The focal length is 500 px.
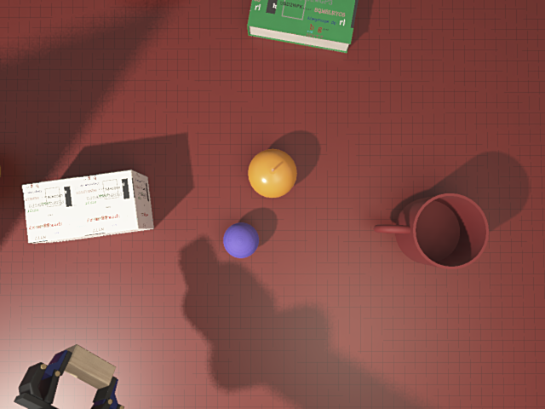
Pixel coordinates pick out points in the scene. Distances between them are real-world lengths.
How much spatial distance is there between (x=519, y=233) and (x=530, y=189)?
0.06m

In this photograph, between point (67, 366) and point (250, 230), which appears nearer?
point (67, 366)

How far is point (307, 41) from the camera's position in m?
0.65

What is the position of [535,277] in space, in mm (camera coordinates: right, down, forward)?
(341, 95, 646)

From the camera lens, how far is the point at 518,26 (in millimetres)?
663

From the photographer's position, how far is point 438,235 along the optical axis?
0.64 metres

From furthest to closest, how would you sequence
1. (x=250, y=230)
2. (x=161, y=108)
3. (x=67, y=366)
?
(x=161, y=108) → (x=250, y=230) → (x=67, y=366)

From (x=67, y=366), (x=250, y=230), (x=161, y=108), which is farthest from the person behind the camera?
(x=161, y=108)

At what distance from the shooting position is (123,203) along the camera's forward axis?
1.875ft

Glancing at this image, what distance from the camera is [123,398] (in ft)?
2.08

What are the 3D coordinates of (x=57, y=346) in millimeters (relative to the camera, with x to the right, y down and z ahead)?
(-276, 182, 638)

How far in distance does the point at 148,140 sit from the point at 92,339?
0.877 ft

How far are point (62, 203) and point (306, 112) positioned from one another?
322 millimetres

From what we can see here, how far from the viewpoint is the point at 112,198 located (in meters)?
0.57

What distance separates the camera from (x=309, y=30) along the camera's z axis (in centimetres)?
63.0

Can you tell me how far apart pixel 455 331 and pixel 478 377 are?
66 millimetres

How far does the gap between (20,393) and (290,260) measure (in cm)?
33.3

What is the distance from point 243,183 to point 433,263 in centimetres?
25.4

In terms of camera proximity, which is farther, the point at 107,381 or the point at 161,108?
the point at 161,108

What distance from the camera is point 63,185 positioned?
572mm

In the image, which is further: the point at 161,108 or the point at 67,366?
the point at 161,108

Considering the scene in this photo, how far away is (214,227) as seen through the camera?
64.7 centimetres

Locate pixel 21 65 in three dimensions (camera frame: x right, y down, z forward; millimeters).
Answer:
(-332, -184, 658)
